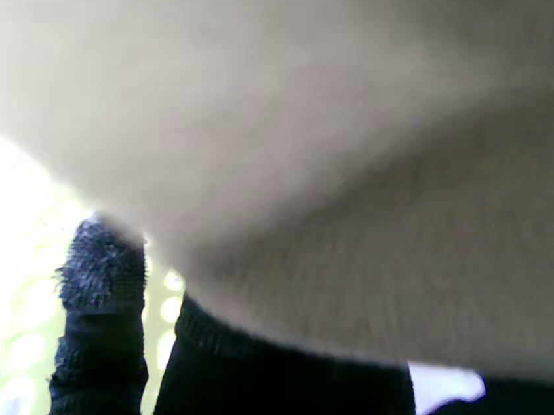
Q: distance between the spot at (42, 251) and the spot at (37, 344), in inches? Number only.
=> 1.4
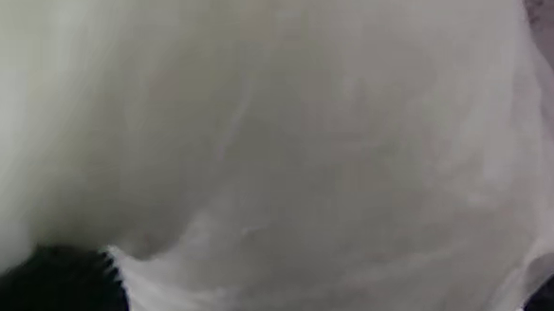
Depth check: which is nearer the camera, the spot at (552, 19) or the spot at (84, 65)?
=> spot at (84, 65)
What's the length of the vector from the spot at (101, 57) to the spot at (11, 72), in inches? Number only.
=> 0.6
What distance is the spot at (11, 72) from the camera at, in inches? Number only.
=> 3.7
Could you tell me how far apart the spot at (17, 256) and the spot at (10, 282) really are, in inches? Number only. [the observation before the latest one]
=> 0.4
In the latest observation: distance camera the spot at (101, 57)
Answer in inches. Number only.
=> 3.7
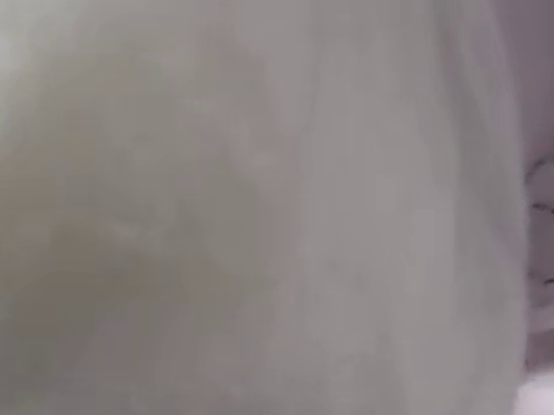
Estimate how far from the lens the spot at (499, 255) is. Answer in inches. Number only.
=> 4.8
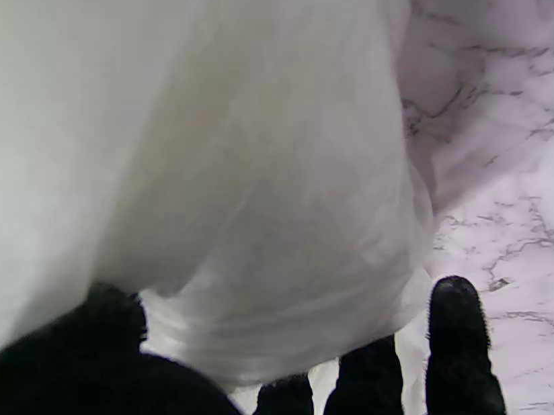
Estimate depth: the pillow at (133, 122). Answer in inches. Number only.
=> 3.7
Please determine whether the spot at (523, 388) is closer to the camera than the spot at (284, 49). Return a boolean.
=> False
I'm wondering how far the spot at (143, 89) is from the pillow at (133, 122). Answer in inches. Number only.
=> 0.3
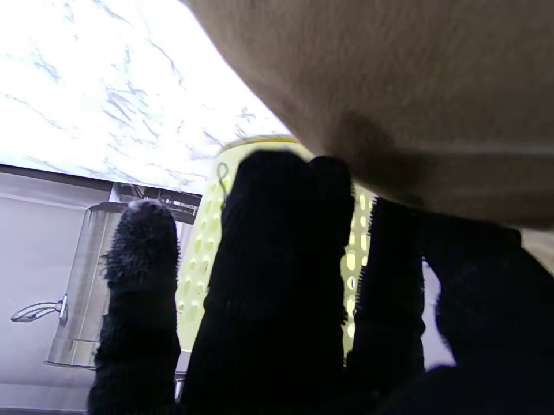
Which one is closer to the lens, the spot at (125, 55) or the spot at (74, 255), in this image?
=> spot at (125, 55)
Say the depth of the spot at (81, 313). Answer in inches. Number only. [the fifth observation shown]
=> 18.6
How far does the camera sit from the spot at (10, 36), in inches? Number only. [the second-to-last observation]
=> 3.3
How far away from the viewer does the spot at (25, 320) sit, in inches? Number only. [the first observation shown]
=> 5.2
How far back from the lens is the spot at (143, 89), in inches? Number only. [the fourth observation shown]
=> 3.6
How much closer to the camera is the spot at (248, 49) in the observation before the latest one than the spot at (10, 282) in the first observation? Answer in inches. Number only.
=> 1.9
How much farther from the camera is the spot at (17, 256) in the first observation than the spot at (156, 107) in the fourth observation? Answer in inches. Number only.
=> 2.0
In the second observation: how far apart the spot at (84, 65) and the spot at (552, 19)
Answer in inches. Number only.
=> 4.5
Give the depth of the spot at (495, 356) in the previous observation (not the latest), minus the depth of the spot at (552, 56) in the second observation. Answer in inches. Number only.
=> 5.5
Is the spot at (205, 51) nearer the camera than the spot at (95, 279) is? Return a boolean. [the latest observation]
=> True
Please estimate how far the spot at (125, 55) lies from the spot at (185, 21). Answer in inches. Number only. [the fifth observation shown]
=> 2.1
